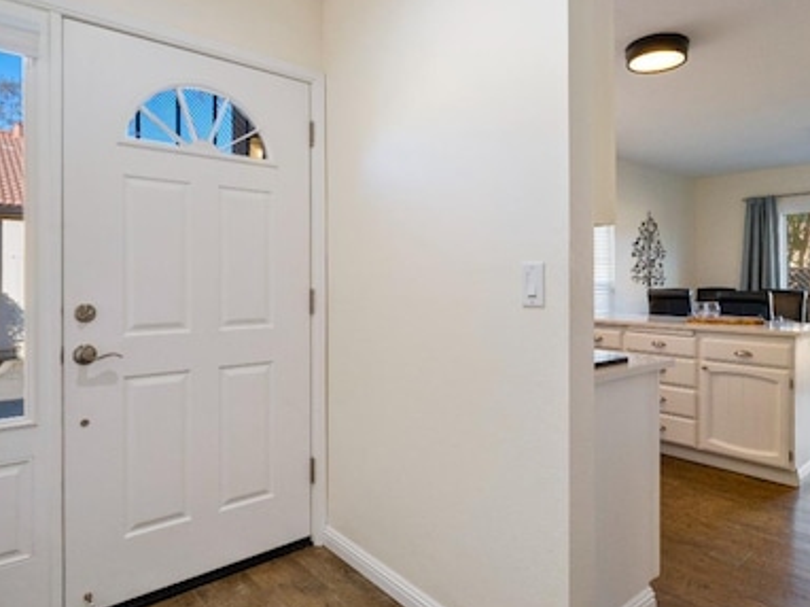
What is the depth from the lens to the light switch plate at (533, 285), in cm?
154.2
